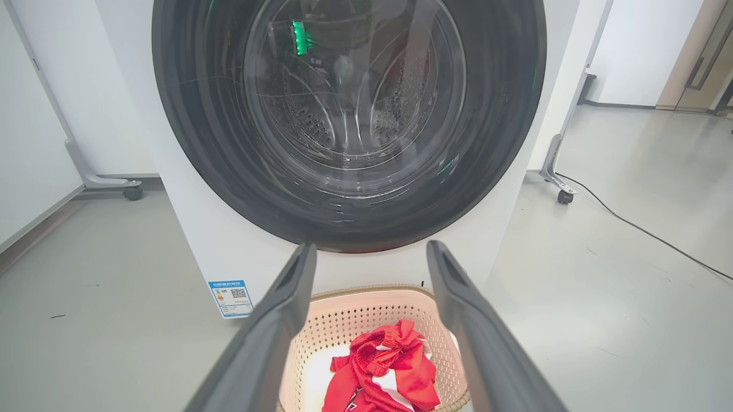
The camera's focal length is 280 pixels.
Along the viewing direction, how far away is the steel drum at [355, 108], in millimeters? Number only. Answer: 410
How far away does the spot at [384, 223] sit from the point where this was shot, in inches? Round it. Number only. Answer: 17
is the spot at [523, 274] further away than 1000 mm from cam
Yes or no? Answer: no
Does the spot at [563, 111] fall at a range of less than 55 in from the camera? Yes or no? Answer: yes
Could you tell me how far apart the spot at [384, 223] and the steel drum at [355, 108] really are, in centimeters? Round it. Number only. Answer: 18
